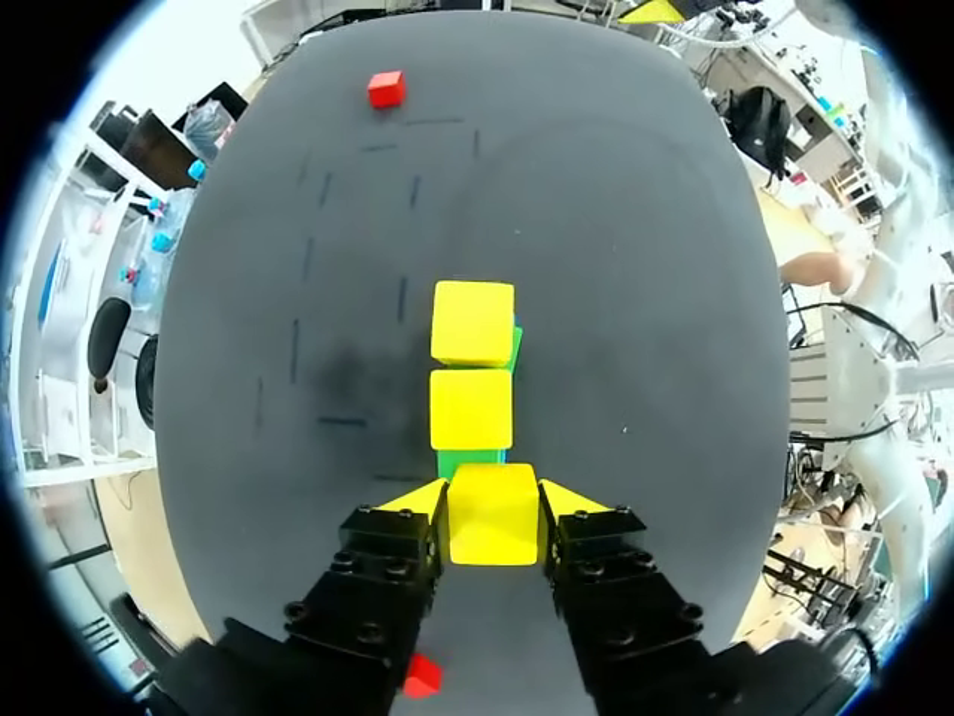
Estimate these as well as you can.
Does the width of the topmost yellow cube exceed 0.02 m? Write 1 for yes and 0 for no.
1
